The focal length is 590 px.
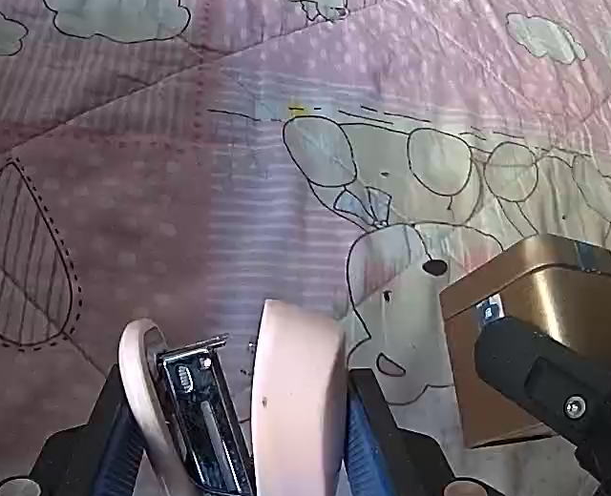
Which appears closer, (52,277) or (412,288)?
(52,277)

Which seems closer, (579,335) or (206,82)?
(579,335)

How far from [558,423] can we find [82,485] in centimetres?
10.7

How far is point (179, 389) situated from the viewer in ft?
0.34

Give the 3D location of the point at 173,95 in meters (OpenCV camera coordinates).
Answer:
(-0.053, -0.062, 0.227)

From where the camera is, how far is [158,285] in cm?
19.1

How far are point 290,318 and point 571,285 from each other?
0.09 m

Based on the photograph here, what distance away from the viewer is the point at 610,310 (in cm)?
16.0

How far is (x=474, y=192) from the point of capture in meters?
0.26

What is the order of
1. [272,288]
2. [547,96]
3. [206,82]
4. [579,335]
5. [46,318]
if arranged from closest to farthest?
[579,335]
[46,318]
[272,288]
[206,82]
[547,96]

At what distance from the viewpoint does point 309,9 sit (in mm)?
279

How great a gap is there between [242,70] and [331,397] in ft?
0.58

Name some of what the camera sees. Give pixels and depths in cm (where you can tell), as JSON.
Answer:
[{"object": "gold tin", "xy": [538, 310], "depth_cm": 15.1}, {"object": "pink cartoon quilt", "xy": [242, 14], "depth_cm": 26.0}, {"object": "pink stapler", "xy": [242, 444]}]

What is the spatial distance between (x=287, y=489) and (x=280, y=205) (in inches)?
5.29

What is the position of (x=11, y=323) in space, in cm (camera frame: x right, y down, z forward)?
(-9.2, 2.5, 16.8)

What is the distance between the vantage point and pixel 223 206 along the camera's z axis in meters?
0.21

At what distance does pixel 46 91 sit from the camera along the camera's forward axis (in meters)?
0.21

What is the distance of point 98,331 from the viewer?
17.8 cm
